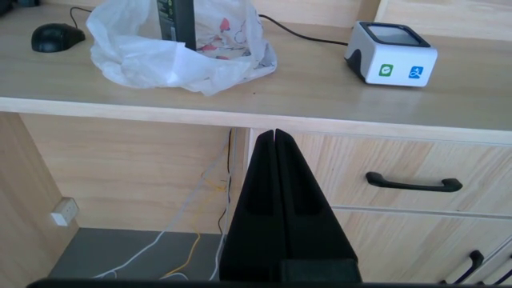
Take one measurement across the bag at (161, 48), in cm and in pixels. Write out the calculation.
True size ~ 26.0 cm
Endpoints: (91, 48), (273, 48)
Size in pixels = 273 - 91 = 182 px
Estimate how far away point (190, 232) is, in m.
1.22
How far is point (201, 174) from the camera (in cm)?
101.4
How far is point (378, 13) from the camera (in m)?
0.54
